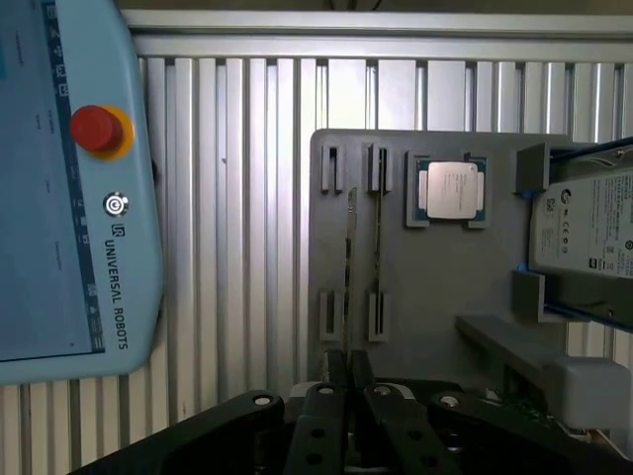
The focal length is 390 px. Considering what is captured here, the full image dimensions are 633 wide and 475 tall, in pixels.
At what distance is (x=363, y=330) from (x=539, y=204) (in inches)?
6.40

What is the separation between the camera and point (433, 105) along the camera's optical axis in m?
0.309

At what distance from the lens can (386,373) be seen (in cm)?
30.6

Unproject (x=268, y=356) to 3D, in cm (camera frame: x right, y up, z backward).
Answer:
(-3.8, -9.3, -31.5)

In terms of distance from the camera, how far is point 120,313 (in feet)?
0.907

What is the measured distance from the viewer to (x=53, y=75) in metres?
0.263

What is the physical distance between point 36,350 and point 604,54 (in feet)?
1.624

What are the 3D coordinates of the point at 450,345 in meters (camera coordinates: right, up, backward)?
(0.107, -0.082, -0.307)

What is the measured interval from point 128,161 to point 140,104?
0.136 ft

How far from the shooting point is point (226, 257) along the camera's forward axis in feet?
1.027

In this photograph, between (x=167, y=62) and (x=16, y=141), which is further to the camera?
(x=167, y=62)

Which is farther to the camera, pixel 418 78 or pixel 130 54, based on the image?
pixel 418 78

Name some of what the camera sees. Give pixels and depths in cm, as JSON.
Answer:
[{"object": "flat grey slotted holder tray", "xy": [435, 287], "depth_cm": 30.6}, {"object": "ram", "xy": [348, 261], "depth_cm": 30.3}, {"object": "square silver processor chip", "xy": [452, 189], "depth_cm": 29.0}, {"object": "labelled silver hard drive", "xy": [588, 223], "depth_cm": 23.8}]

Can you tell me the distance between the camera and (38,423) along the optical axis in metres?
0.311

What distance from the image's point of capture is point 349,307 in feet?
0.963

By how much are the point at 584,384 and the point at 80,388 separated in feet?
1.131

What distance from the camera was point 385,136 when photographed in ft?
0.990
